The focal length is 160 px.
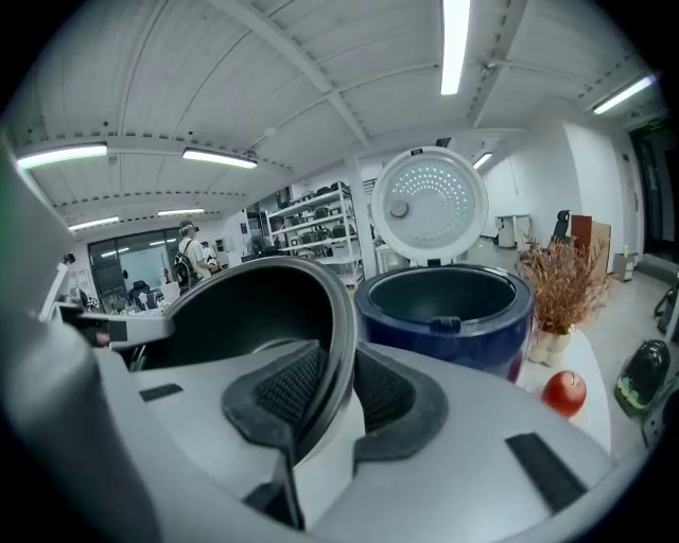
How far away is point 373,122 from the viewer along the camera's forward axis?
2098 millimetres

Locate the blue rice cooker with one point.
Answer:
(445, 308)

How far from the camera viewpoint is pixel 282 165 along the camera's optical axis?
3.124m

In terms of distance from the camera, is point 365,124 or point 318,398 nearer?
point 318,398

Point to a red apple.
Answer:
(563, 391)

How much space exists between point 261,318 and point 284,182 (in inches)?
165.98

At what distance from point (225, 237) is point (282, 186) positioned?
3.024 meters

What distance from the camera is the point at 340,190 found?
2613mm

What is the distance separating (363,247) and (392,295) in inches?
113.65

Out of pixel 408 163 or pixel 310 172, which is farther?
pixel 310 172

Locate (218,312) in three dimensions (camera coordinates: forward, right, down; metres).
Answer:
(0.158, -0.143, 0.055)

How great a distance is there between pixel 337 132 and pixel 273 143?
1124mm

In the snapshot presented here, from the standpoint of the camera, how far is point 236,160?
1.900 metres

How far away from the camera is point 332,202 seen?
3.150 m

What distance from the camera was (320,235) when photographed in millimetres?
3193

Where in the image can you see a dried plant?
(563,280)

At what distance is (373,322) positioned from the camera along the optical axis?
6.77 inches

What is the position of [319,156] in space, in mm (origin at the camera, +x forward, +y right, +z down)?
(3035, -418, -2341)

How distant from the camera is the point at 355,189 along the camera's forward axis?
294.6cm

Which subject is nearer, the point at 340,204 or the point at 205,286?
the point at 205,286
